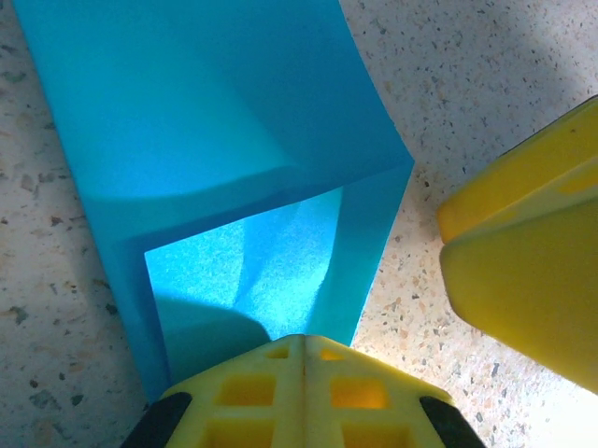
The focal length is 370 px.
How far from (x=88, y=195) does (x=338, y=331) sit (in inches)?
2.86

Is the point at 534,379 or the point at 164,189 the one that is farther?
the point at 534,379

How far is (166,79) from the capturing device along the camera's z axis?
9.1 centimetres

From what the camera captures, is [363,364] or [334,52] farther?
[334,52]

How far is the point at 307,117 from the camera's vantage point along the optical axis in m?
0.11

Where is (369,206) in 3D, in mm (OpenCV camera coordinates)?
(22, -5, 115)

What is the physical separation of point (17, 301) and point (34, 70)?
0.05 metres

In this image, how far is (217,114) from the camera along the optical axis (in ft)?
0.32

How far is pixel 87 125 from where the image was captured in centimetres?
8.1

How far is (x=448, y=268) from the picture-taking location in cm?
6.7

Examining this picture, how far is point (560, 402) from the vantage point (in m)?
0.14

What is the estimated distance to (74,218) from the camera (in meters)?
0.08

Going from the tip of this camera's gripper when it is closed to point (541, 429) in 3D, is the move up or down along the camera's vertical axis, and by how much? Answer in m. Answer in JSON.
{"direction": "down", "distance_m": 0.045}

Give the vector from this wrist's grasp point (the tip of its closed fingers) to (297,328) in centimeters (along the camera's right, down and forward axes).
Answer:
(-0.2, -0.6, 0.4)

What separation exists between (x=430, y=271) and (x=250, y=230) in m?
0.07

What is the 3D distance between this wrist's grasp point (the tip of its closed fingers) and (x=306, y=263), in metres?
0.02

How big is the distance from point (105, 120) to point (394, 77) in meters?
0.10

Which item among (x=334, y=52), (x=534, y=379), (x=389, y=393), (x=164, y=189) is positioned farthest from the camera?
(x=534, y=379)

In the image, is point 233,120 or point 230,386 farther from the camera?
point 233,120

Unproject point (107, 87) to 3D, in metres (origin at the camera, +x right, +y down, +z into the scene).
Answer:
(-0.045, -0.032, 0.084)

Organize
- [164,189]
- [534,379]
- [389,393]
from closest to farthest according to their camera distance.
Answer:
[389,393], [164,189], [534,379]

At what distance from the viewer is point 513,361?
137mm

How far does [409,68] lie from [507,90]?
0.06 metres

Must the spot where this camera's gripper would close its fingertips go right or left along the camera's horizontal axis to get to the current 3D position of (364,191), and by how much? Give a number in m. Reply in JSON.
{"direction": "right", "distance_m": 0.019}

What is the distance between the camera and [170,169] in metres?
0.09

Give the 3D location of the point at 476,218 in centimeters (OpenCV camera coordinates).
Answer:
(5.6, -0.1, 11.5)

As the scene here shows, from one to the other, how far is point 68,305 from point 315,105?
0.09 meters
